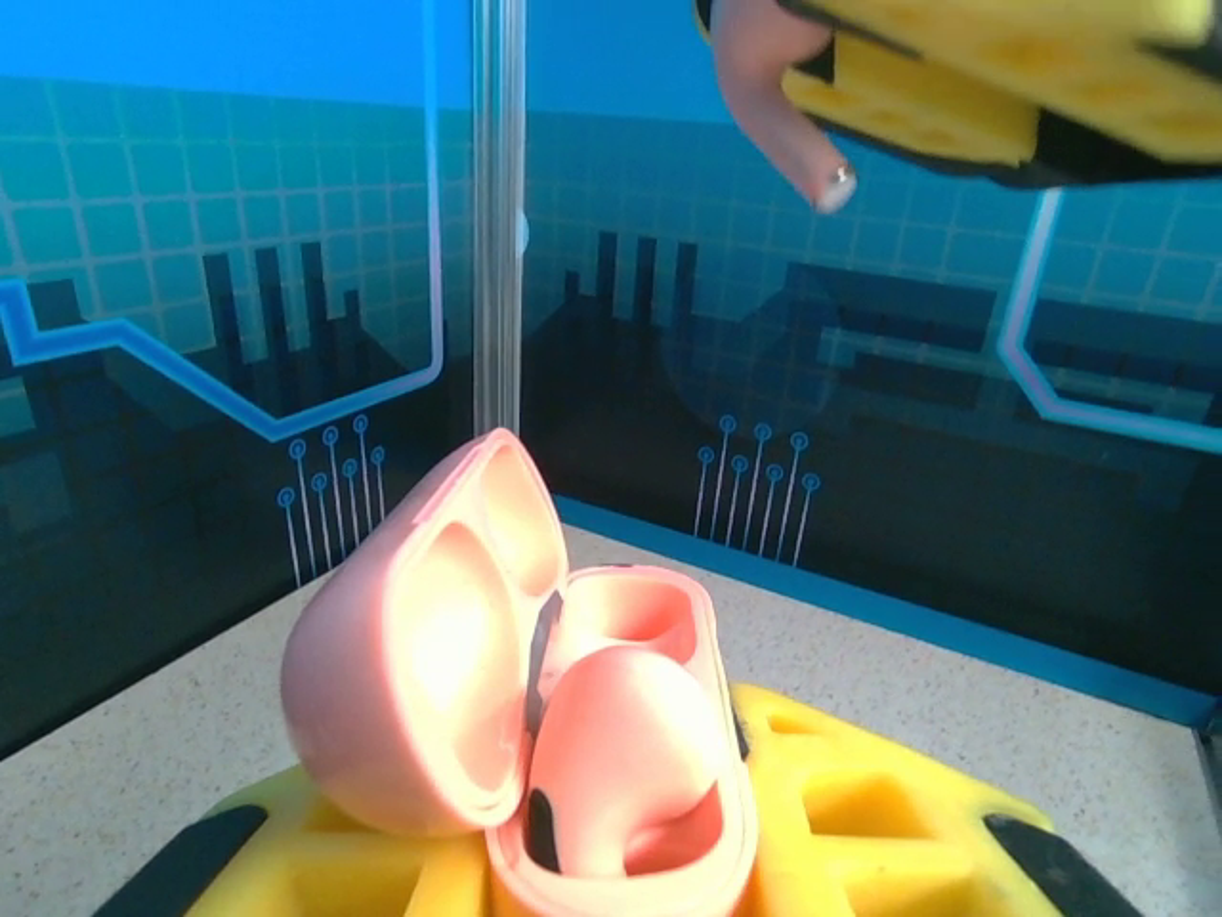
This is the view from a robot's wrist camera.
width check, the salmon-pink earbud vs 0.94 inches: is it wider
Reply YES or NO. NO
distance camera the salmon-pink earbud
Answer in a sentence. The camera is 2.2 inches from the salmon-pink earbud.
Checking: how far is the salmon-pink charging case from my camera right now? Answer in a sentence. It's about 2.3 inches away.
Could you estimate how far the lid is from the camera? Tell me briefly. 1.8 inches or so.
